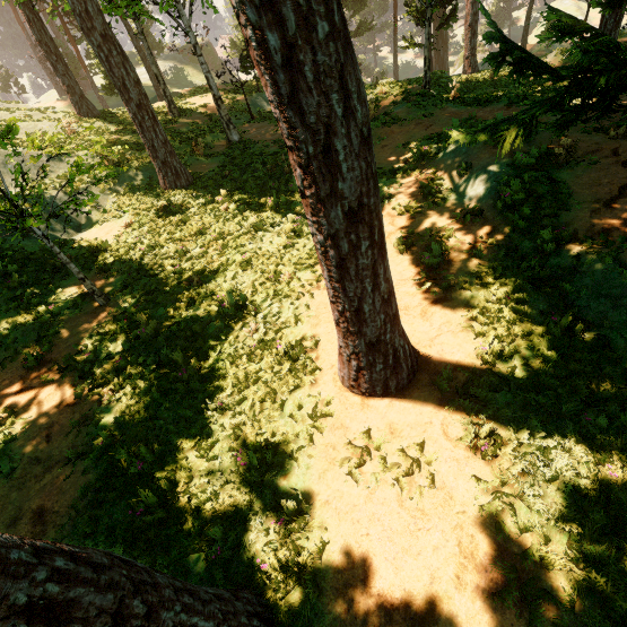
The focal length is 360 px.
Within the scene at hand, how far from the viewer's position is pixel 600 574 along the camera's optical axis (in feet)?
12.1

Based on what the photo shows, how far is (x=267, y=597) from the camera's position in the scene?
4.56 m

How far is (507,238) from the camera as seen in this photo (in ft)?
25.9

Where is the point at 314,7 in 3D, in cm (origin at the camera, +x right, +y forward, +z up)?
(1, 277, 241)

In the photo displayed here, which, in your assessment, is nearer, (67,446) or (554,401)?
(554,401)

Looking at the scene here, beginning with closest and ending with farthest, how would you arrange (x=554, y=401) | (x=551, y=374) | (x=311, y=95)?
(x=311, y=95), (x=554, y=401), (x=551, y=374)

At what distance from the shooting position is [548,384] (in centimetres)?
531

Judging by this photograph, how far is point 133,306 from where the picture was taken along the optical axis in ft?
32.6

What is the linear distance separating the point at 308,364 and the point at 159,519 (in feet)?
11.1

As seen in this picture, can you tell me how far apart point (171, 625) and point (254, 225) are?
1055 cm

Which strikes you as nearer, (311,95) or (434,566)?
(311,95)

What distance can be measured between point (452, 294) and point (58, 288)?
1153cm

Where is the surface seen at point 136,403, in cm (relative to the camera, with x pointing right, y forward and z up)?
(-357, 757, -182)

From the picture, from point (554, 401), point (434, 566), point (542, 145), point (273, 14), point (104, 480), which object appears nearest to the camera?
point (273, 14)

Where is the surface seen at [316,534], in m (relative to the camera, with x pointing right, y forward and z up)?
(0.06, 4.95, -2.96)

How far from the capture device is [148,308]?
9.92 metres

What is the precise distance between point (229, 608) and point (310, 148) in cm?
457

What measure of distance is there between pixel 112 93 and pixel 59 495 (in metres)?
37.1

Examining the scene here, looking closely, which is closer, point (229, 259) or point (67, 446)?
point (67, 446)

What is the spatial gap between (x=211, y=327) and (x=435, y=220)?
20.6 ft

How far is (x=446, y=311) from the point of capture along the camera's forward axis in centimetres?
694

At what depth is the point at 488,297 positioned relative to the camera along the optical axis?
6.88 meters

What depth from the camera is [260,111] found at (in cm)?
2457
